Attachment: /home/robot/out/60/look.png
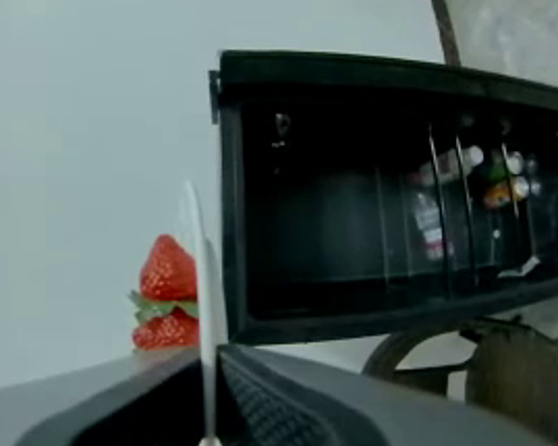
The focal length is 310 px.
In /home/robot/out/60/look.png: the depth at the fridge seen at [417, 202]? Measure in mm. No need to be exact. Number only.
807
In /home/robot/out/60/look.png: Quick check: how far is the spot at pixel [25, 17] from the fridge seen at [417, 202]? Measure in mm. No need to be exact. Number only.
1437
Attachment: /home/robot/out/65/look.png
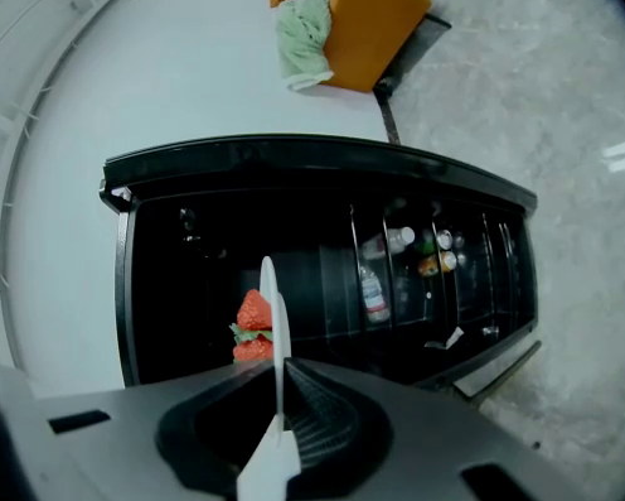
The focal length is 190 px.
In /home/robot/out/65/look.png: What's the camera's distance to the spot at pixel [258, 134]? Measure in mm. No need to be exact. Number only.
217
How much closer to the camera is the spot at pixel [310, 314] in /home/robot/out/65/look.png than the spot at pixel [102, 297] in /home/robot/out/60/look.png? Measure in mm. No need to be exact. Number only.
353
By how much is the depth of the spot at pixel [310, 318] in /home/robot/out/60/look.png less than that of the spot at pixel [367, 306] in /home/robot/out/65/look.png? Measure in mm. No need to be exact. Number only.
121
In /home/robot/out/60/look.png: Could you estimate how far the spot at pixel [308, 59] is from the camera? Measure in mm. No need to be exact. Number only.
411
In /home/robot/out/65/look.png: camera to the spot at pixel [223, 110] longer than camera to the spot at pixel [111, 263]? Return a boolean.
true
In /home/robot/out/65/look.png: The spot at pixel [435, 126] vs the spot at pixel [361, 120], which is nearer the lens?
spot at pixel [435, 126]
